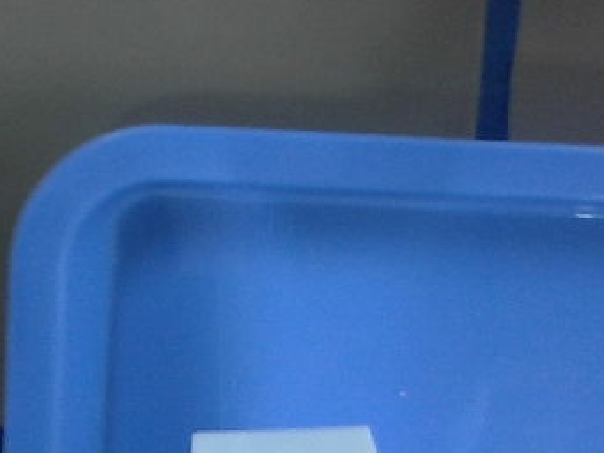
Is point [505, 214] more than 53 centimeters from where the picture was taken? no
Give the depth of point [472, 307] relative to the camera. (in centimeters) Depth: 26.3 centimeters.
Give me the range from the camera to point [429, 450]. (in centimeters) Approximately 27.3 centimeters.
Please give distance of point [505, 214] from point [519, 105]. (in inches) They're about 1.3 inches apart.
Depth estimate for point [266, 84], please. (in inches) Looks like 9.3 inches.
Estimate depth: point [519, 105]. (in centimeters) Estimated at 25.1 centimeters.
